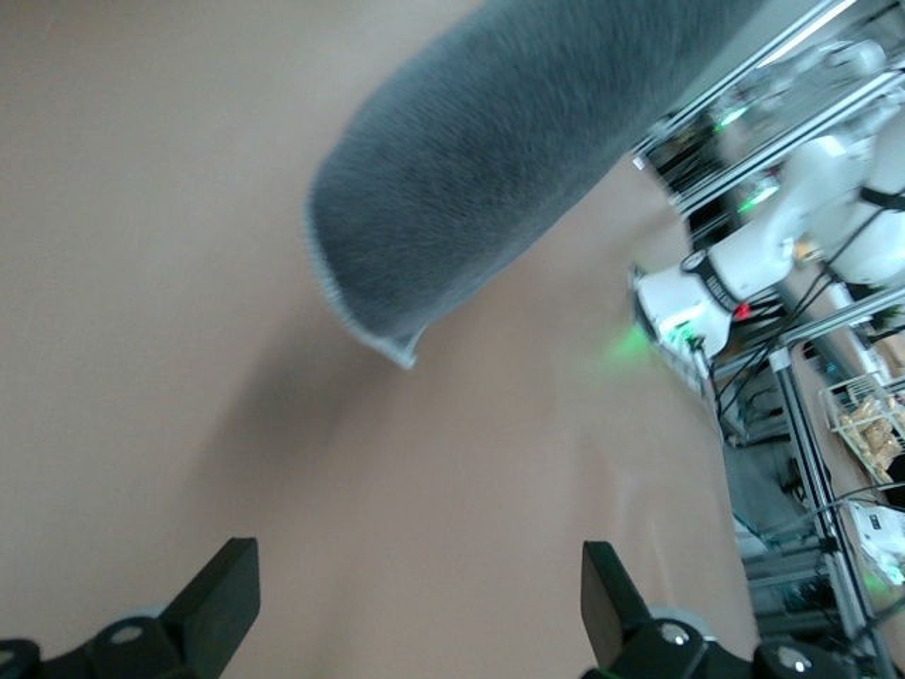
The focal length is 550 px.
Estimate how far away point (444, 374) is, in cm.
56.7
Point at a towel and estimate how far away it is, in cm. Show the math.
Pixel: (501, 123)
Edge pixels: (434, 40), (584, 193)
Size in pixels = sqrt((584 - 434)^2 + (193 - 40)^2) = 214 px
Real size ≈ 9.8 cm
Distance from the camera = focal length * real size / size in pixels = 550 * 9.8 / 214 = 25.2 cm
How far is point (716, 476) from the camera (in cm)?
91.0
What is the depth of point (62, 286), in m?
0.353
